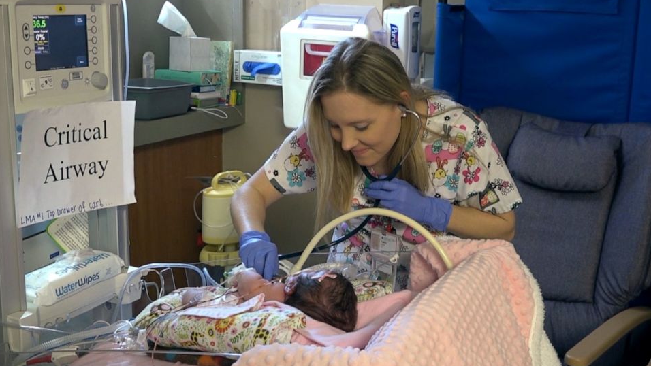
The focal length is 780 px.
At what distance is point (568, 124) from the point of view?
91.9 inches

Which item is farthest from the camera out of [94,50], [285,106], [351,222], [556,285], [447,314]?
[285,106]

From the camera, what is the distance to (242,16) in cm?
302

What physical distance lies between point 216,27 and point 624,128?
63.9 inches

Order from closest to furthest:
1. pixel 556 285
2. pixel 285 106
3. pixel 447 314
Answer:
1. pixel 447 314
2. pixel 556 285
3. pixel 285 106

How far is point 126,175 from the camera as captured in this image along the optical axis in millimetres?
1582

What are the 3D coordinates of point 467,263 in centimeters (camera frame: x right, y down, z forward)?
(25, 14, 135)

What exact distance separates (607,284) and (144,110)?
5.08ft

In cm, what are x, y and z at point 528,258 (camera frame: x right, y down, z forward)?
(59, 22, 227)

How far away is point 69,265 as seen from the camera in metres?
1.53

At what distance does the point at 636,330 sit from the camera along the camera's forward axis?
223 cm

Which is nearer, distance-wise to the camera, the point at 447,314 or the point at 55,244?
the point at 447,314

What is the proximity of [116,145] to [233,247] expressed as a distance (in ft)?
4.12

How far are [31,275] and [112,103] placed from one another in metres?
0.37

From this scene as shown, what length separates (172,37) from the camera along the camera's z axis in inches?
118

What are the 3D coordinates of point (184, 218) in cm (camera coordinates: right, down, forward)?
(-54, 14, 296)

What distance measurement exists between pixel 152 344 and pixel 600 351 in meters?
1.12

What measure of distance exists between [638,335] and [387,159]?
1.02m

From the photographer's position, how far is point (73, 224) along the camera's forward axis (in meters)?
1.61

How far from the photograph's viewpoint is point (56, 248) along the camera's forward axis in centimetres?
159

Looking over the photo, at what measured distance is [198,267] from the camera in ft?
5.20

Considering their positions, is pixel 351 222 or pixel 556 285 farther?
pixel 556 285

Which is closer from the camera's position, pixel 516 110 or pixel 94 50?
pixel 94 50
